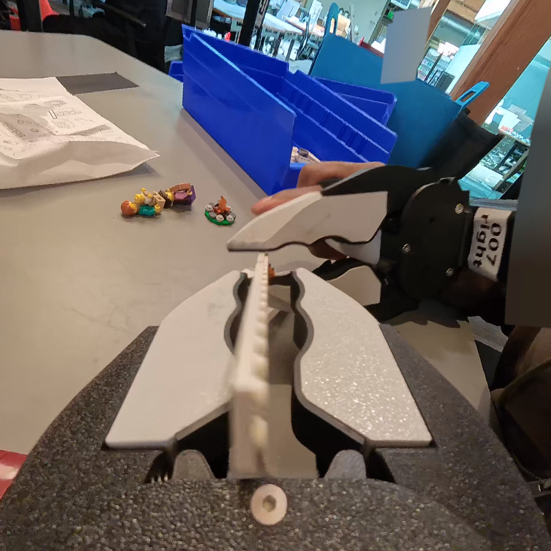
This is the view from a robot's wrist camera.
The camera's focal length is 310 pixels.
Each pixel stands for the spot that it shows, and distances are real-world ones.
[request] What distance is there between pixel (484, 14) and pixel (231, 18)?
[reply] Roughly 4119 mm in a straight line.
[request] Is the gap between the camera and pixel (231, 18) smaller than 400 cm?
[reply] Yep
